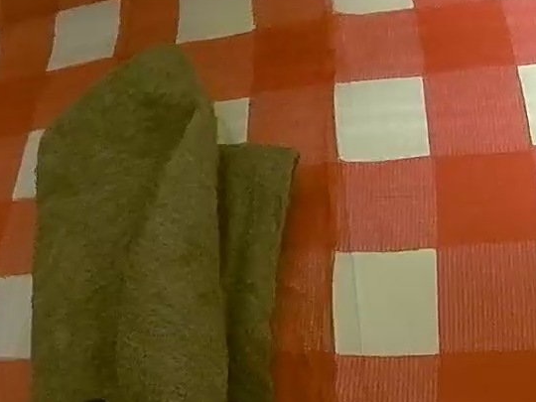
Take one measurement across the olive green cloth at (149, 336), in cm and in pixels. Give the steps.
Actual span ≈ 5.7 cm
Edges: (32, 332), (271, 341)
Apparent span = sqrt((271 - 32)^2 + (341 - 332)^2) = 239 px
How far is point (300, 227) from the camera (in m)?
0.192
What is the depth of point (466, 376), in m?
0.157
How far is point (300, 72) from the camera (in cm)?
21.5
